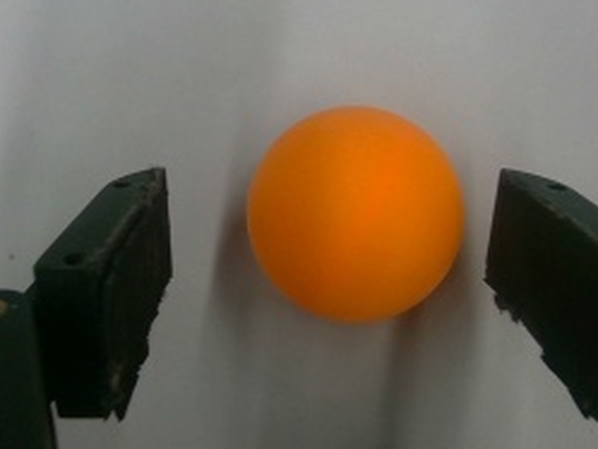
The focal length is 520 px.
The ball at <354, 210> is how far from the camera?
84 mm
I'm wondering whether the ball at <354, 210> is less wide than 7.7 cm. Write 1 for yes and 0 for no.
1
